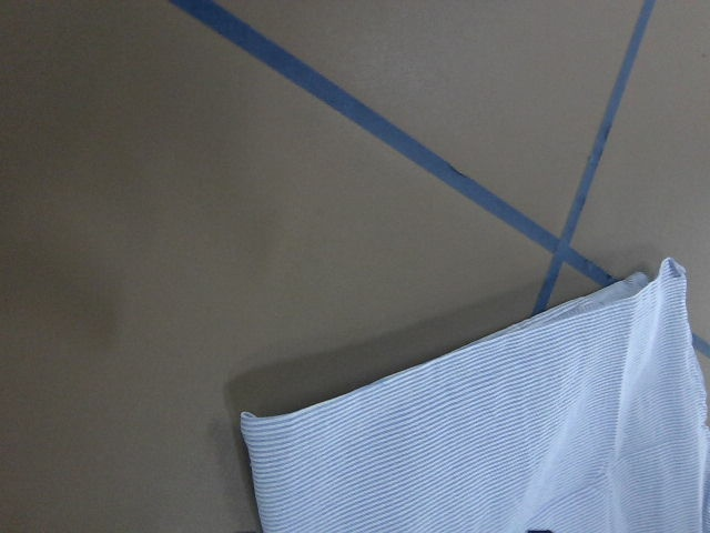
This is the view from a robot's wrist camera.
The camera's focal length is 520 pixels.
- the spot at x=444, y=494 depth (from camera): 0.259 m
- the spot at x=504, y=18 vs the spot at x=637, y=382 farther: The spot at x=637, y=382
- depth margin the spot at x=597, y=461 over the spot at x=91, y=335: 0.138 m
- depth at the spot at x=405, y=84: 0.243 m
- viewer distance to the spot at x=536, y=431: 0.289 m
